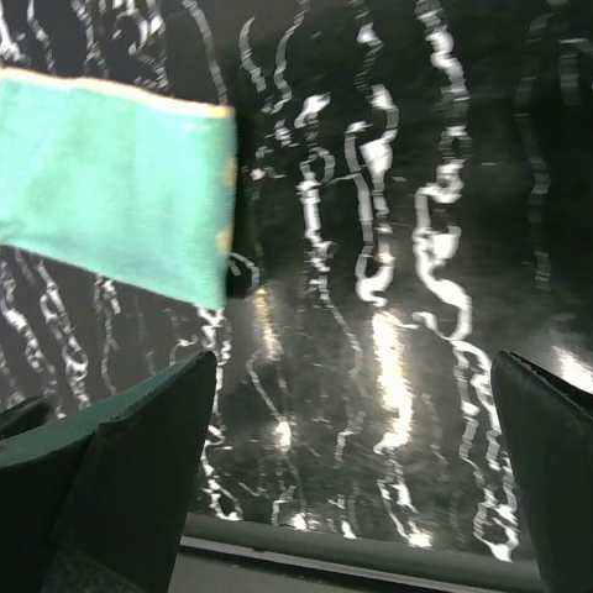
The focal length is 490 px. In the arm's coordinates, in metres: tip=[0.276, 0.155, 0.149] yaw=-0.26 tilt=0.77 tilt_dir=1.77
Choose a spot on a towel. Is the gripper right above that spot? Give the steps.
Towel: pixel (104, 178)
Spot straight below the gripper: (451, 290)
Gap right in the image ≈ -0.230 m
Gap up in the image ≈ 0.067 m
Image right, in the arm's axes = (cos(yaw), sin(yaw)) = (cos(-0.26), sin(-0.26)) = (0.966, -0.257)
Image up, in the arm's axes = (-sin(yaw), cos(yaw)) = (0.257, 0.966)
Move = gap right * image right + gap up * image up = -0.230 * (0.966, -0.257) + 0.067 * (0.257, 0.966) = (-0.205, 0.124) m
New position = tip + move = (0.276, 0.155) + (-0.205, 0.124) = (0.071, 0.279) m
Distance to move = sqrt((-0.205)^2 + 0.124^2) = 0.240 m
Lined up (within 0.02 m)? 0.240 >= 0.02, so no
